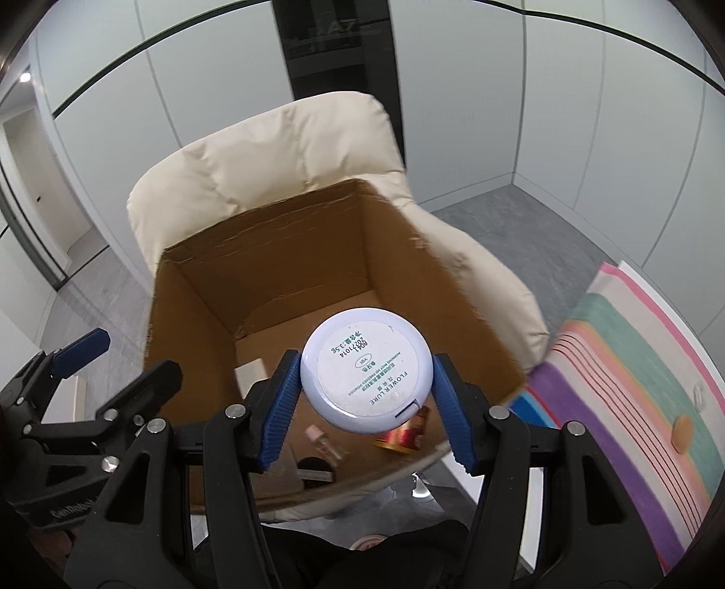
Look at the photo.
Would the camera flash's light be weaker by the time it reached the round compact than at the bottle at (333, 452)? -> No.
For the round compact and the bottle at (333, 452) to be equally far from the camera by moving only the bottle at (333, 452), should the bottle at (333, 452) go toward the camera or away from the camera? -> Toward the camera.
